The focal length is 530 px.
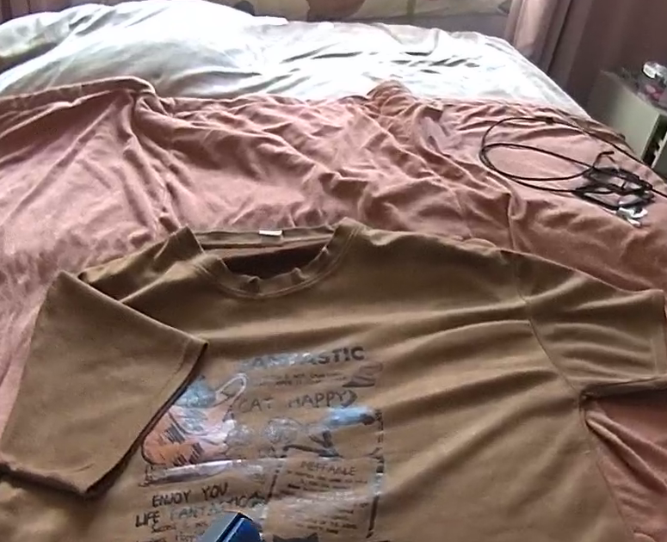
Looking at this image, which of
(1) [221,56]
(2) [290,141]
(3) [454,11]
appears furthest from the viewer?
(3) [454,11]

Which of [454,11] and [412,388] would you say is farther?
[454,11]

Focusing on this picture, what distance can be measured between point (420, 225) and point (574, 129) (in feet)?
1.557

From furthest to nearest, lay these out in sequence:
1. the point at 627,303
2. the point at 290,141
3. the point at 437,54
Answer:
1. the point at 437,54
2. the point at 290,141
3. the point at 627,303

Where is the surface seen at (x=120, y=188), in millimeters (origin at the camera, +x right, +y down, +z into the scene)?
(-294, -118, 680)

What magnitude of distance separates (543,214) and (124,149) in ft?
1.999

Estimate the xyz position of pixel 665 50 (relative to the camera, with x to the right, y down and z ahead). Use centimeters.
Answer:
(103.6, -80.3, 142.0)

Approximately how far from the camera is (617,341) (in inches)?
19.72

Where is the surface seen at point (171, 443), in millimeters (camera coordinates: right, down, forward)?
(-137, 131, 402)

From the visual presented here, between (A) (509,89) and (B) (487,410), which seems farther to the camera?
(A) (509,89)

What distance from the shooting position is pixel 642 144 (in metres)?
1.272

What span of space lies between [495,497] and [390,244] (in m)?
0.297

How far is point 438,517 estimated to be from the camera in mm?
349

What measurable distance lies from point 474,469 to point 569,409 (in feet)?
0.382

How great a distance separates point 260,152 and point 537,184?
15.50 inches

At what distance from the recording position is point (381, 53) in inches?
46.38

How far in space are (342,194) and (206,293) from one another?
0.212 metres

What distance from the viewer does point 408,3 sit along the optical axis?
1458 millimetres

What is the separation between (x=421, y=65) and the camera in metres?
1.126

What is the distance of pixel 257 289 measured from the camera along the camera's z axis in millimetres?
535

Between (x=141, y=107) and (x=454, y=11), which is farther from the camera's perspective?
(x=454, y=11)

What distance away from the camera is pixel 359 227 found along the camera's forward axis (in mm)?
582

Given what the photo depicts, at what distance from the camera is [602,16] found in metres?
1.367
